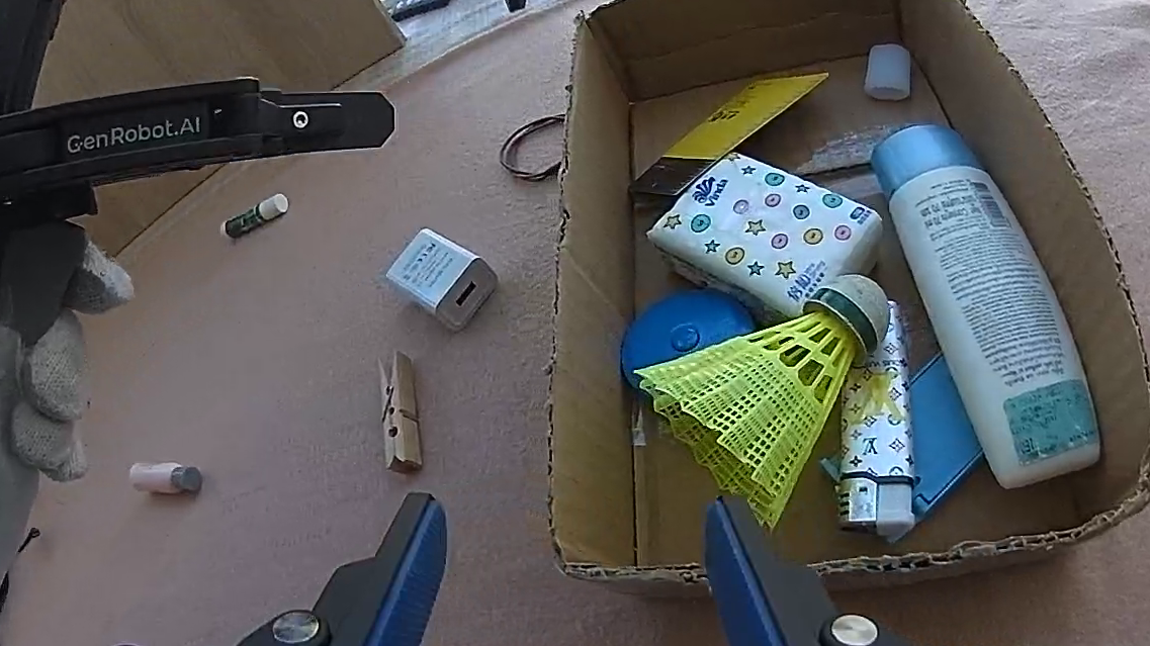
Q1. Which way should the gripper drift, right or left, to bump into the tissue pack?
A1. Right

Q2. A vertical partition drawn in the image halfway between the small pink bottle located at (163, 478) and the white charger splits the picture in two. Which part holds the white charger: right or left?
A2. Right

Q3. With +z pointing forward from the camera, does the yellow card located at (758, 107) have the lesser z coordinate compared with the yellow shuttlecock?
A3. No

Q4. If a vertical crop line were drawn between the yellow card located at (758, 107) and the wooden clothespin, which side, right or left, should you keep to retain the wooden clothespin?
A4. Left

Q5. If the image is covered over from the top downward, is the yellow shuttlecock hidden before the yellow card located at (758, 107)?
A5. No

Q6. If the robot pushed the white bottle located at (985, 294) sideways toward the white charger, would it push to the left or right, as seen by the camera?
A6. Left

